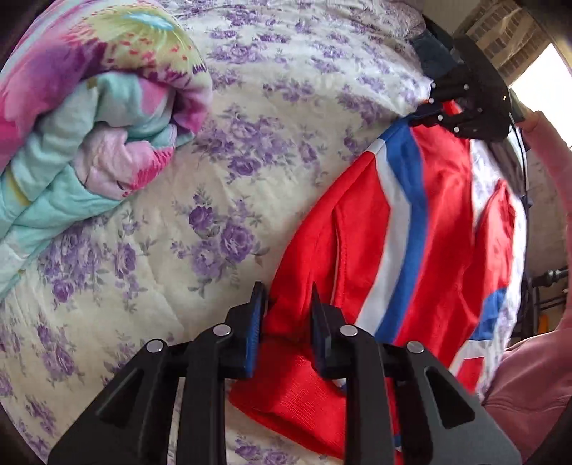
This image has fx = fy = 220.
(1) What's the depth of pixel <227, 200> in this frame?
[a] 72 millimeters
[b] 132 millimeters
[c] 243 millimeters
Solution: [b]
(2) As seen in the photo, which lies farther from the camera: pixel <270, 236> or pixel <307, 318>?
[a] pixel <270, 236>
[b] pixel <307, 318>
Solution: [a]
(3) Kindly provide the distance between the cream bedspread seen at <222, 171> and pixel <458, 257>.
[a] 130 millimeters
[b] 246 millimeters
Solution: [b]
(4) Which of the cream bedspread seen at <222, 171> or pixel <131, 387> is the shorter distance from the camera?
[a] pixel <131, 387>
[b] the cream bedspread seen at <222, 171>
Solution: [a]
